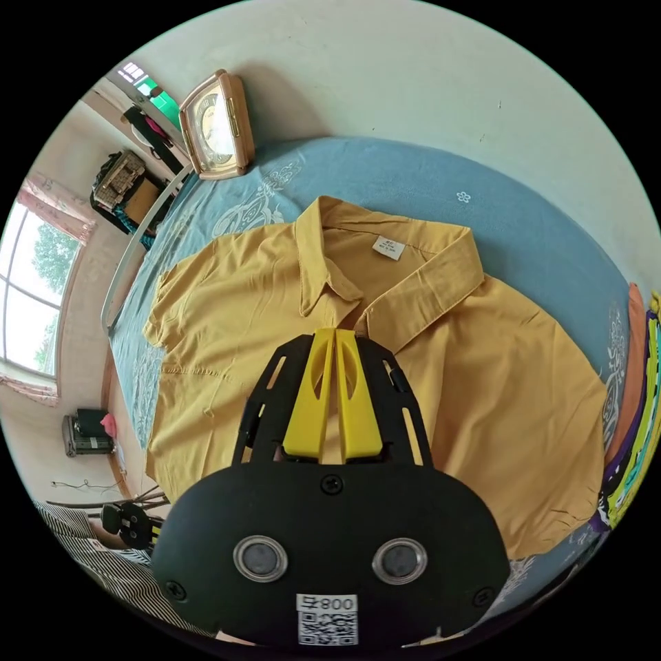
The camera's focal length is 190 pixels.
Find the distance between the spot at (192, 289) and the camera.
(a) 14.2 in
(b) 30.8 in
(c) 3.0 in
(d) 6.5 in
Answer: a
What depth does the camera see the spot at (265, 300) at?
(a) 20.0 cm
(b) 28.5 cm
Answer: b
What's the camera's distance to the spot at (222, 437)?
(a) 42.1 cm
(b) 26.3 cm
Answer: b
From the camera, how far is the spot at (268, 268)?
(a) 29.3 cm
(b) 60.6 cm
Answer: a
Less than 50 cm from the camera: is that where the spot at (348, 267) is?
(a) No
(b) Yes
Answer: b
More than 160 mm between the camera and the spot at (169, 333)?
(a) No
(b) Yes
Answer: b
